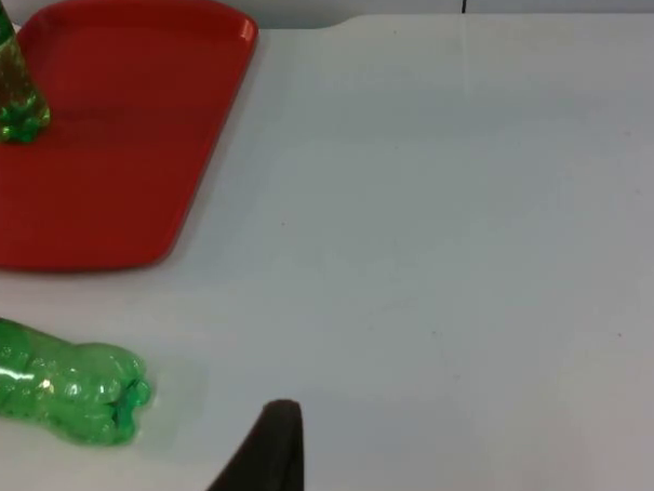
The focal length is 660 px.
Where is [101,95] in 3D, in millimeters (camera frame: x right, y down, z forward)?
(-220, -146, 653)

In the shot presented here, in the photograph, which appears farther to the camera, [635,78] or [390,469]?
[635,78]

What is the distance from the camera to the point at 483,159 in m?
0.57

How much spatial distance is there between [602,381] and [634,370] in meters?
0.02

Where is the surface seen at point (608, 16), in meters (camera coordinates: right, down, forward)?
(0.298, -0.242, 0.710)

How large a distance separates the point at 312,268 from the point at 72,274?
0.18 meters

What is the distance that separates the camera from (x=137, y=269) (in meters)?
0.51

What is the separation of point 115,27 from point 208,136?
0.763 feet

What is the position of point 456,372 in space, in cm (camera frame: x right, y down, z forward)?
(8.6, 8.4, 43.5)

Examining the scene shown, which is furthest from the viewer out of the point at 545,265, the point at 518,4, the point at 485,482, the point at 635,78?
the point at 518,4

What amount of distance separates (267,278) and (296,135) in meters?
0.17

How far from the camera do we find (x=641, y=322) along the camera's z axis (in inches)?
17.90

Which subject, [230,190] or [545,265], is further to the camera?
[230,190]

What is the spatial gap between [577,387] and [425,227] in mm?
167

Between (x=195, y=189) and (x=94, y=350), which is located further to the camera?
(x=195, y=189)

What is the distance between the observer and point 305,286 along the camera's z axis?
0.49m

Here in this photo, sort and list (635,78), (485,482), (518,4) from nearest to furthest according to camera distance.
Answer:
(485,482), (635,78), (518,4)

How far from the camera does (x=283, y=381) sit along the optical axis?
1.433 ft

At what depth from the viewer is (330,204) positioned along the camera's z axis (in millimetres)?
544

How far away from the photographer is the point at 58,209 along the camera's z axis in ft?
1.81

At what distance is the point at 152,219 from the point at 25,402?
0.19 meters

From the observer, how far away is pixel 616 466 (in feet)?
1.28

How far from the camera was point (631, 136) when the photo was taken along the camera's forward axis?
58.3 centimetres
